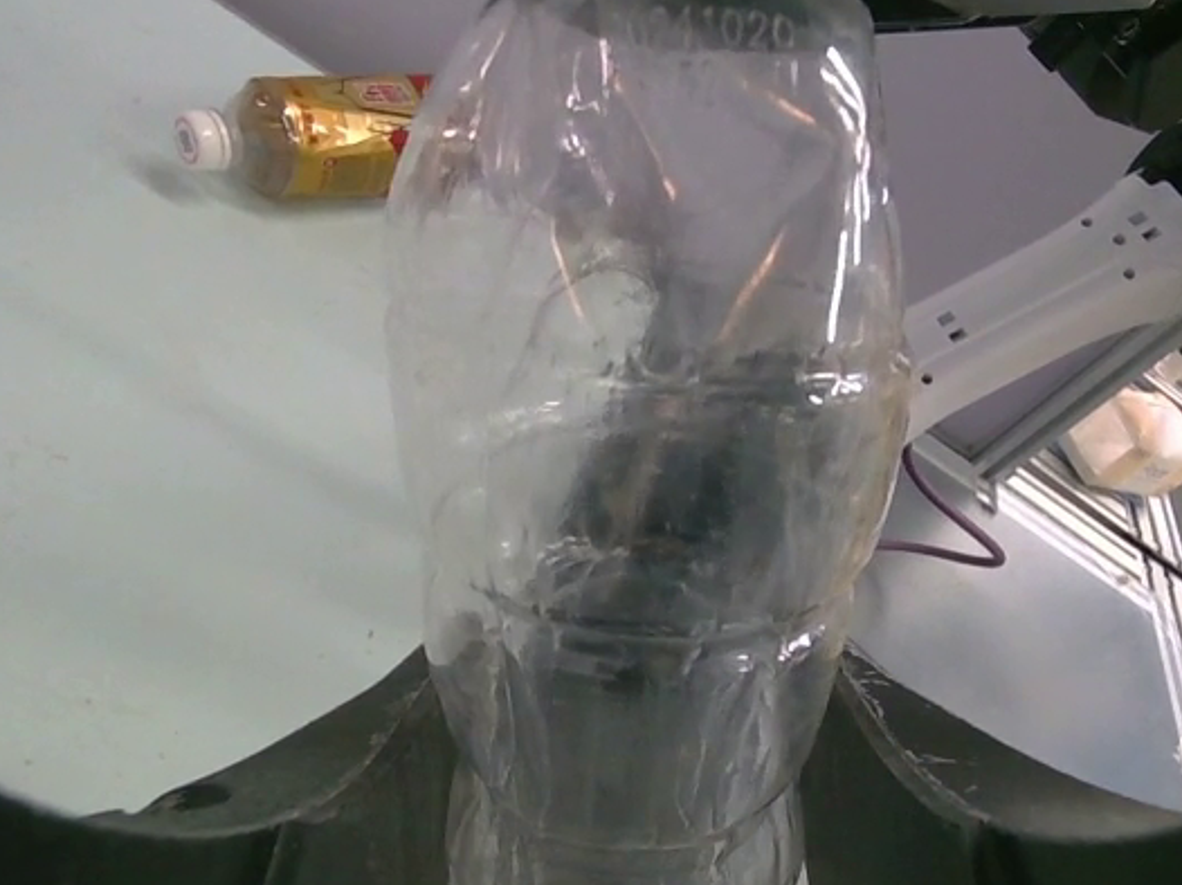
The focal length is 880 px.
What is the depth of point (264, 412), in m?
0.445
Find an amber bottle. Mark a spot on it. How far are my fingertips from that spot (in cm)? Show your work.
Where the fingertips would meet: at (641, 632), depth ≈ 14.9 cm
Amber bottle: at (331, 135), depth ≈ 51.2 cm
Forward = object depth - fingertip depth = 51.2 - 14.9 = 36.3 cm
Right of the fingertips ≈ -18.7 cm
Down from the fingertips ≈ -24.8 cm
Straight-line distance = √(forward² + right² + down²) = √(36.3² + (-18.7)² + (-24.8)²) = 47.8 cm
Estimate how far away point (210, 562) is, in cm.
38.6
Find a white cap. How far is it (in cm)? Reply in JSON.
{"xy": [201, 138], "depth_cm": 47.3}
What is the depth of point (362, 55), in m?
0.682
